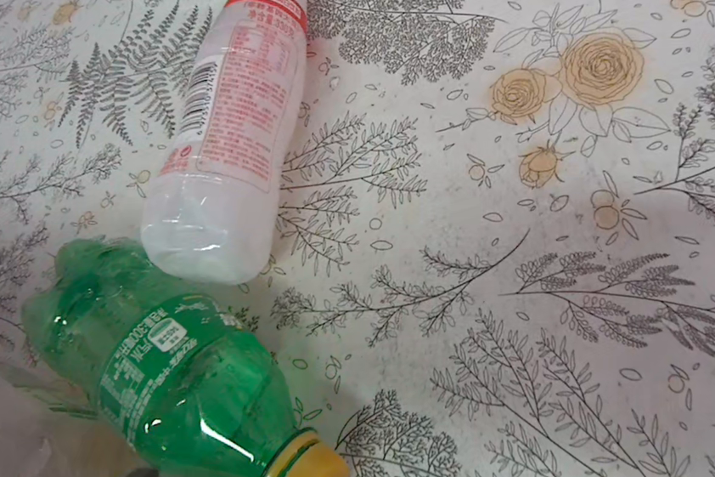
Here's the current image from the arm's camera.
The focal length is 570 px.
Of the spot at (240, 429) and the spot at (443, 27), the spot at (443, 27) is lower.
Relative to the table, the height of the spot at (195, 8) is 0.0 centimeters.
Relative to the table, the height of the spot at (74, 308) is 5.6 centimeters.
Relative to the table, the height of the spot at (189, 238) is 5.9 centimeters.
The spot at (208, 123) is 5.9 centimeters above the table.
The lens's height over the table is 24.6 centimeters.
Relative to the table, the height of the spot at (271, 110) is 4.1 centimeters.
